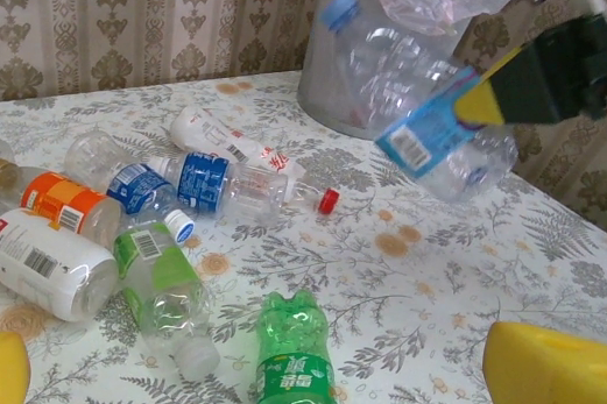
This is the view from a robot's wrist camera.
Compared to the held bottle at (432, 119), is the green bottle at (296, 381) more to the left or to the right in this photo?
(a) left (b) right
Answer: (a)
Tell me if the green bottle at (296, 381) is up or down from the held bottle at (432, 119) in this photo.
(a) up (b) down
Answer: (b)
